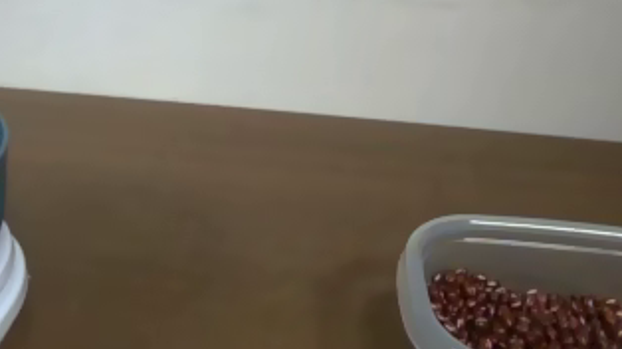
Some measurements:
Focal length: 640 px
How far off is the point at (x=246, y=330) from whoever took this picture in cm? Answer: 35.5
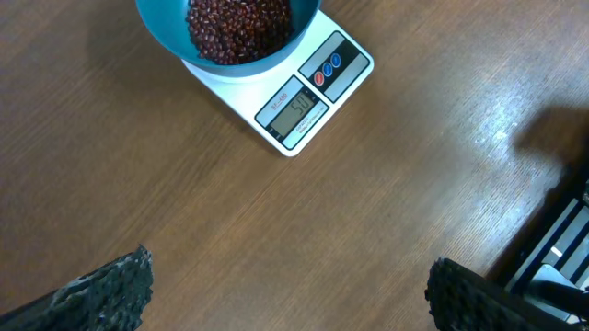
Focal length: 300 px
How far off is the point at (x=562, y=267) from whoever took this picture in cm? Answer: 31.8
